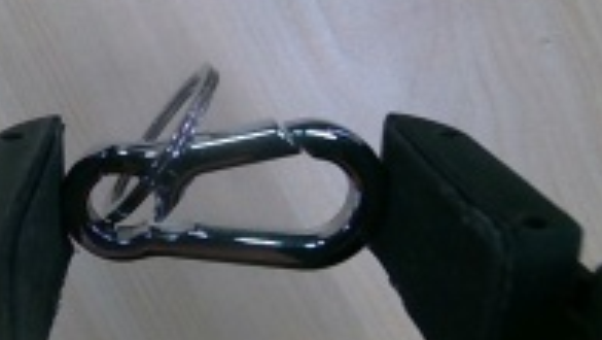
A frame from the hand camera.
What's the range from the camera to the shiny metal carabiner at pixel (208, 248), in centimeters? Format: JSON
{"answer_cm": 9.7}
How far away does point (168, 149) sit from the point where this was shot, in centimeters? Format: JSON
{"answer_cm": 9.5}
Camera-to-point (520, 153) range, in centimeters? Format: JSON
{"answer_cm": 19.7}
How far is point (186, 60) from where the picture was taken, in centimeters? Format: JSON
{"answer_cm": 17.5}
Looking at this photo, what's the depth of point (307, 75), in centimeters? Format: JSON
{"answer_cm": 18.2}
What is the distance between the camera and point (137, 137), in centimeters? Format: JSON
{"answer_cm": 17.7}
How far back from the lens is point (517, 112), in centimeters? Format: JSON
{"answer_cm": 19.4}
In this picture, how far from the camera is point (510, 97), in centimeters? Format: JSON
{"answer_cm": 19.3}
